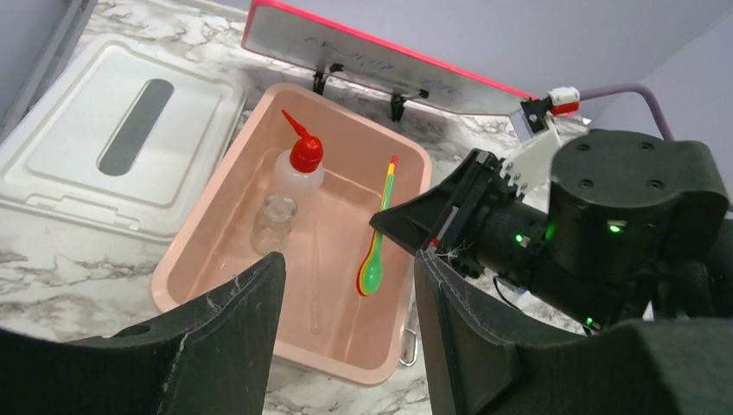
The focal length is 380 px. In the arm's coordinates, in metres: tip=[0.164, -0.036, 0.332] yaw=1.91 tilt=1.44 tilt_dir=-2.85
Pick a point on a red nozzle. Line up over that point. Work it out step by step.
Red nozzle: pixel (306, 155)
Where the gripper would land: (249, 378)
Gap right in the picture: about 0.009 m
Gap up in the picture: about 0.200 m
Picture right, in the arm's axes = (cos(yaw), sin(yaw)) = (cos(1.91), sin(1.91)) = (-0.333, 0.943)
Picture up, in the arm's axes = (-sin(yaw), cos(yaw)) = (-0.943, -0.333)
Move = gap right * picture right + gap up * picture up = 0.009 * (-0.333, 0.943) + 0.200 * (-0.943, -0.333) = (-0.192, -0.058) m
Target = tip + move = (0.164, -0.036) + (-0.192, -0.058) = (-0.028, -0.094) m
Length of the move = sqrt((-0.192)^2 + (-0.058)^2) = 0.201 m
Already lined up (within 0.02 m)? 0.201 >= 0.02, so no
